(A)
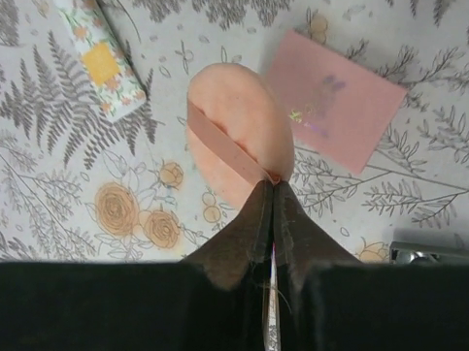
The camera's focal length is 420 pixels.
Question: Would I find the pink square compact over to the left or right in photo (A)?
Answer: Right

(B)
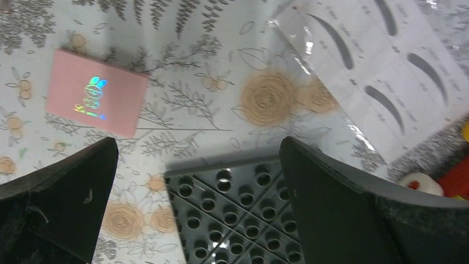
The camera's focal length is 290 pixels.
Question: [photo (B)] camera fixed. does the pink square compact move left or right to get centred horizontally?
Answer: Right

